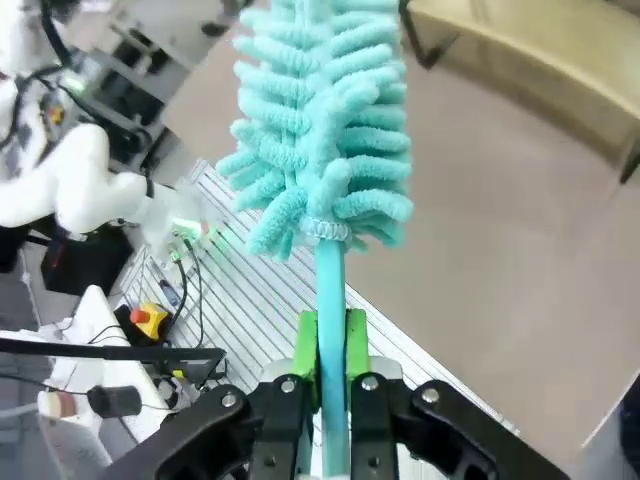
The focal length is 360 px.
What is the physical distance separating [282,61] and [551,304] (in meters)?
0.485

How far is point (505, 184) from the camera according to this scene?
49.4cm

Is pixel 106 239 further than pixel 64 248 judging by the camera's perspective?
Yes

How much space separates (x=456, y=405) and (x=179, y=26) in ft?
11.196

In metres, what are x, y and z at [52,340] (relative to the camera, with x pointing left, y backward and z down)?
(0.695, -0.737, 0.244)

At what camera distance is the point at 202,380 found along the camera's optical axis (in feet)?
2.393

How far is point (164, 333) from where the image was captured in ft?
2.934

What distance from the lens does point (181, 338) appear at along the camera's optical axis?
0.878 metres

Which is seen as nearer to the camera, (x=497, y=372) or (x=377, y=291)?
(x=497, y=372)

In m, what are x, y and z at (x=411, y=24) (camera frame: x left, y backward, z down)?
(-0.143, -0.481, -0.348)

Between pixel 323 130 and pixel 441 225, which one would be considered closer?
pixel 323 130

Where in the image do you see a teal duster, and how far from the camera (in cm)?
(320, 131), 10.8 cm

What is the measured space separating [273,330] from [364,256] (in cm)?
31.5

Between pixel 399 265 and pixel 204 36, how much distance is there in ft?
8.643

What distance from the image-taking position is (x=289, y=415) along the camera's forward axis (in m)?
0.089

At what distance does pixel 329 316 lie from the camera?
0.121 meters

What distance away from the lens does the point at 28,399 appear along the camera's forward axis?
212.7 centimetres

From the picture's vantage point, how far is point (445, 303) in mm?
502
